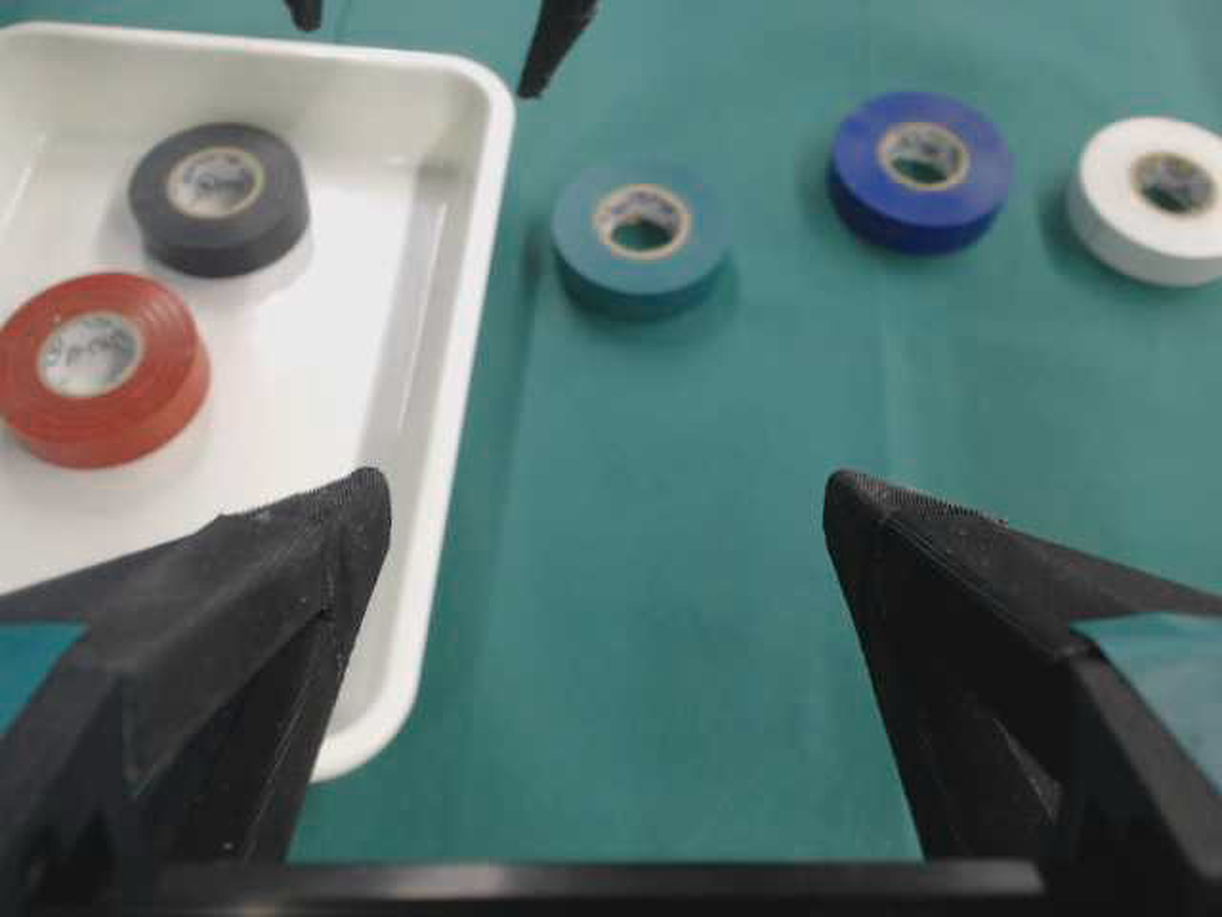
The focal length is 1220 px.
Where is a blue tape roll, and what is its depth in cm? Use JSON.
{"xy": [919, 176], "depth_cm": 51.3}
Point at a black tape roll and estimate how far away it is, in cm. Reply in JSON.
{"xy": [218, 201], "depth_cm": 49.9}
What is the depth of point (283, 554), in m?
0.123
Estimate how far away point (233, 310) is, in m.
0.475
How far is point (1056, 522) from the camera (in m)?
0.438
